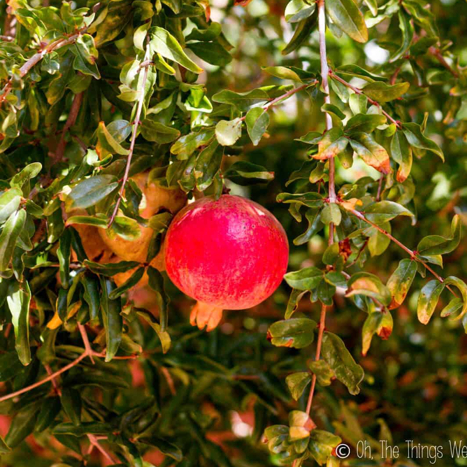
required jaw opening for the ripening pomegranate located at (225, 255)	8.7cm
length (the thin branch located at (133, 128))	13.3cm
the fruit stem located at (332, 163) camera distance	73.1cm
